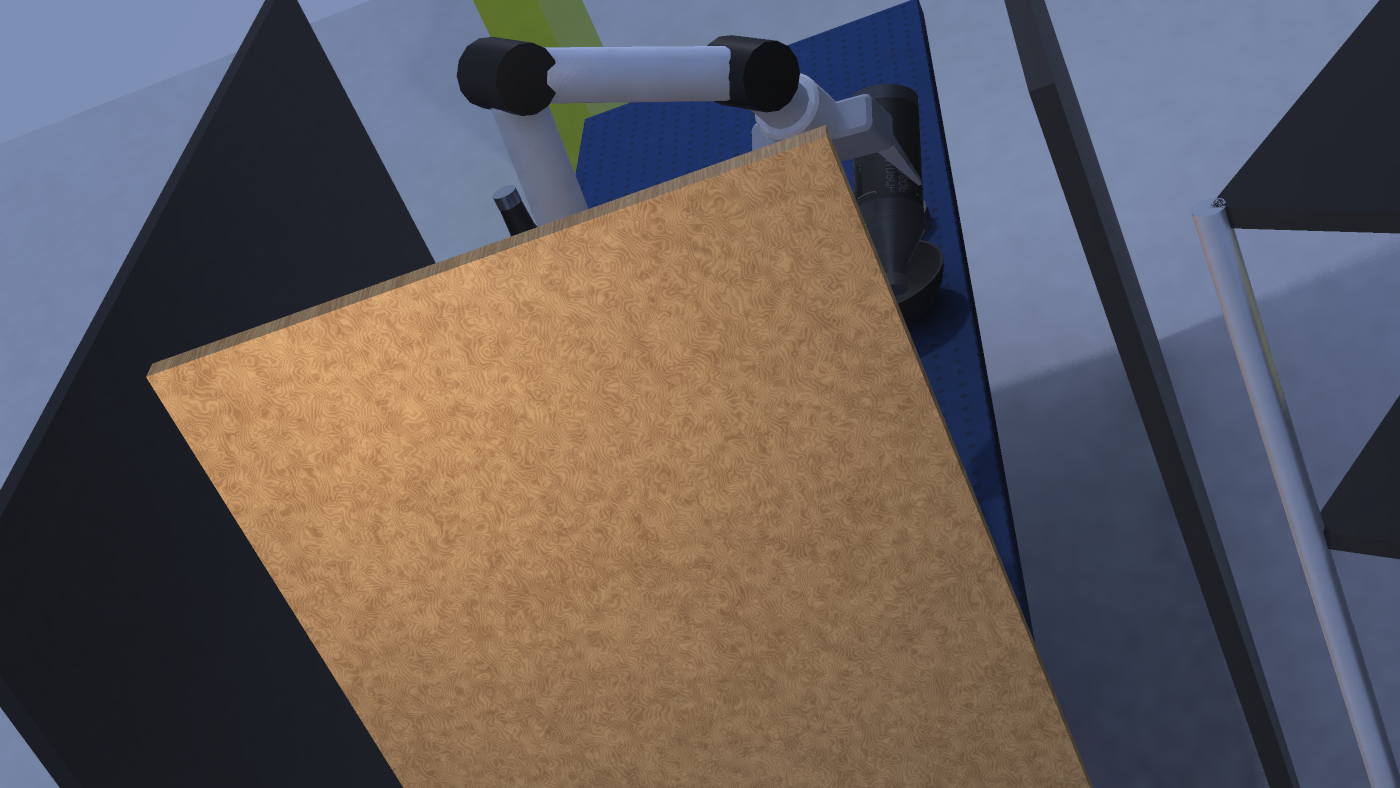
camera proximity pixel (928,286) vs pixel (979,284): Pixel (928,286)
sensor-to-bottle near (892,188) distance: 2.1 m
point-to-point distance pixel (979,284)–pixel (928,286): 1.5 m
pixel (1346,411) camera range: 3.1 m
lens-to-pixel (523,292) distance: 1.6 m
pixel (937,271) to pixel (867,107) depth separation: 0.4 m
